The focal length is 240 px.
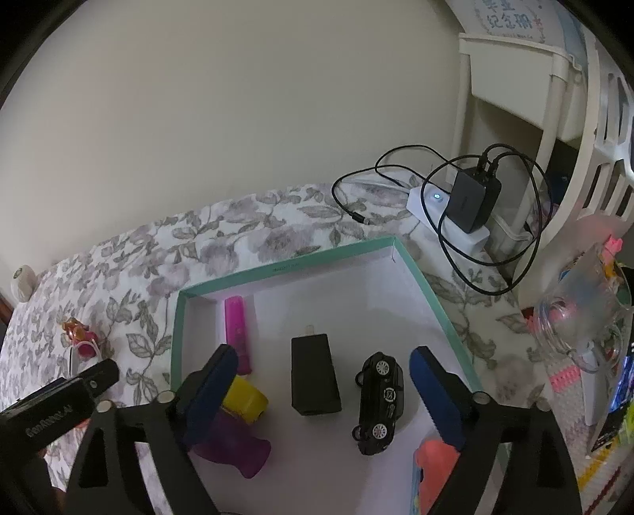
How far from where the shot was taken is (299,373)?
149 millimetres

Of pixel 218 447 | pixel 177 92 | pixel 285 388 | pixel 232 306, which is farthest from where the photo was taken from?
pixel 177 92

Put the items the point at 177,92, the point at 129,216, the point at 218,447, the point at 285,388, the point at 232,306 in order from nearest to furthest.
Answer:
the point at 218,447 → the point at 285,388 → the point at 232,306 → the point at 177,92 → the point at 129,216

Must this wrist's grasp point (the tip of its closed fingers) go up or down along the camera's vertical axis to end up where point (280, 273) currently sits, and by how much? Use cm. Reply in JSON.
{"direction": "up", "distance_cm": 4.2}

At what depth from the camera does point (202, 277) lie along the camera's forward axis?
26.3 centimetres

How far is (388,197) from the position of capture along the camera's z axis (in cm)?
33.0

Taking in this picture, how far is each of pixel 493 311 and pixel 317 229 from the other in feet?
0.718

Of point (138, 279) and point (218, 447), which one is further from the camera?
point (138, 279)

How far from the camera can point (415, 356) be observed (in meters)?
0.100

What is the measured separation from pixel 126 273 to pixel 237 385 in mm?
291

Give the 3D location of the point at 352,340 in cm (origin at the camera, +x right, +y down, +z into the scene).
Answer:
(2.6, 5.1, 20.0)

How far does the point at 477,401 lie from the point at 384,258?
197mm

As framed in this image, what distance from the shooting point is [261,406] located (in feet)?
0.481

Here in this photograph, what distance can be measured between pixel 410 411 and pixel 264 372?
121 mm

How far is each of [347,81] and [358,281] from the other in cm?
30.7

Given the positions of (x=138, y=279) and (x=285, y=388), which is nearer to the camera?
(x=285, y=388)

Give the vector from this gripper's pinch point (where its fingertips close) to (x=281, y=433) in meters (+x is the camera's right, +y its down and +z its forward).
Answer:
(-0.031, 0.080, 0.026)

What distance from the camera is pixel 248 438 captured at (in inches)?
4.93

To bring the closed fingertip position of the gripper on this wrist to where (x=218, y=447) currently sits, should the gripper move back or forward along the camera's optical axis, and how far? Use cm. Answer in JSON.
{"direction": "back", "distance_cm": 1.8}

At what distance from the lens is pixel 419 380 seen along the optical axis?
93mm

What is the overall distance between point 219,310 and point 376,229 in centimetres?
19.9

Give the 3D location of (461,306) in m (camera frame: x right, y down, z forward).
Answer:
(0.137, 0.027, 0.211)

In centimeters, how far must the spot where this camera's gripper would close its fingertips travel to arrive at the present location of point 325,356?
3.0

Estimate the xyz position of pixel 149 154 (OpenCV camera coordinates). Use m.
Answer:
(-0.297, -0.215, 0.303)

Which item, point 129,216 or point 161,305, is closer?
point 161,305

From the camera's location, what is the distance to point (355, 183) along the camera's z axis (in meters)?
0.358

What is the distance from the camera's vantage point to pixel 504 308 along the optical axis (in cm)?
20.1
